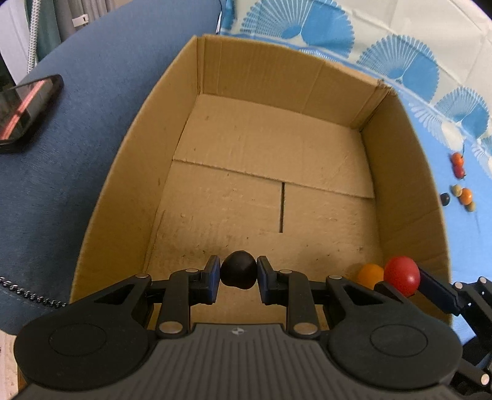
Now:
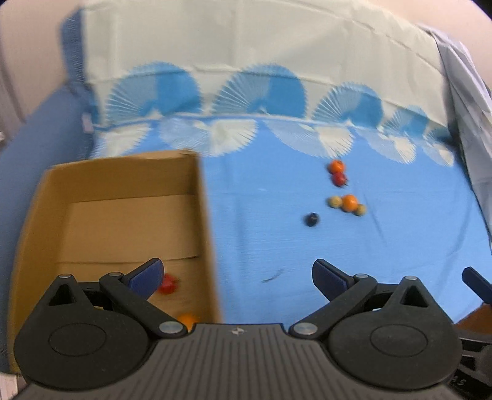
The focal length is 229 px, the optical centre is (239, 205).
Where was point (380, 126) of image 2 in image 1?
[479, 138]
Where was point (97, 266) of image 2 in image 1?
[242, 178]
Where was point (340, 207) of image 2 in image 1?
[458, 197]
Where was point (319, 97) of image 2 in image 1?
[447, 91]
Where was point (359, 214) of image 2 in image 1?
[469, 210]
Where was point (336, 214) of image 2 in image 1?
[456, 203]
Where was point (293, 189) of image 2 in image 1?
hidden
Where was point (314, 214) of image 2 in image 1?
[448, 195]
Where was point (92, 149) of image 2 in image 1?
hidden
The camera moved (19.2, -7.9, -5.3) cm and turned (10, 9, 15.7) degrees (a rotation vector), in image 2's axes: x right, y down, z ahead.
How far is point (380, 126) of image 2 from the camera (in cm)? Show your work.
Match in image 1: (479, 138)
Lens distortion: too large to triangulate
Depth by eye ≈ 65.1 cm
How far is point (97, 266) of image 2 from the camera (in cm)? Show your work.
Match in image 1: (242, 178)
Lens distortion: too large to triangulate
Depth by eye ≈ 31.1 cm
